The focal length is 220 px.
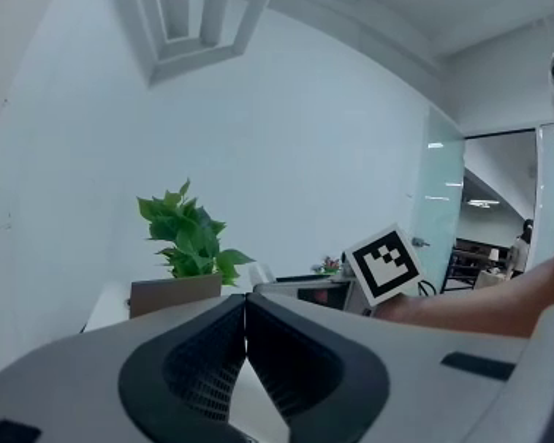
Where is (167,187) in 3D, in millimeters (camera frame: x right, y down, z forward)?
(-647, -191, 1193)

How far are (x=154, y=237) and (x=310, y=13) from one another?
7.321ft

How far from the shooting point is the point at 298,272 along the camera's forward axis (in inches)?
62.84

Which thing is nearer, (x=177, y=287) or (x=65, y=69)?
(x=177, y=287)

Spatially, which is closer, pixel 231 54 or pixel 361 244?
pixel 361 244

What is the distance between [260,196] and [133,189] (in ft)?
2.597

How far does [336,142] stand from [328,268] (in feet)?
3.880

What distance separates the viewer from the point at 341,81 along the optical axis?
1.543 metres

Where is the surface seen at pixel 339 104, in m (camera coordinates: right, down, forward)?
(0.509, -0.891, 1.557)

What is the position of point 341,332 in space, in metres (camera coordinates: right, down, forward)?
(0.022, 0.038, 0.073)

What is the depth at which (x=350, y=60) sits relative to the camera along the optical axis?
61.36 inches

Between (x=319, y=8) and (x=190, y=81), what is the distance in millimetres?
1503

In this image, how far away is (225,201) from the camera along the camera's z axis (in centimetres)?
133.6

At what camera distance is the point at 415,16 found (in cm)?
175.3

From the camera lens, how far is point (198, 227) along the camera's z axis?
0.435m

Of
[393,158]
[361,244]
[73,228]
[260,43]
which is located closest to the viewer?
[361,244]

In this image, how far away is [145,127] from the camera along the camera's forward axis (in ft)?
3.594

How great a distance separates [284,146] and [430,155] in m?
1.675

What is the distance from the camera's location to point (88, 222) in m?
0.752

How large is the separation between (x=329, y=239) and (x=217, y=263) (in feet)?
4.245

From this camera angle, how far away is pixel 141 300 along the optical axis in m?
0.240

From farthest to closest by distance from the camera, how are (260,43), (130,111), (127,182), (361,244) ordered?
1. (260,43)
2. (127,182)
3. (130,111)
4. (361,244)

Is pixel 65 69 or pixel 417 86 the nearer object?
pixel 65 69
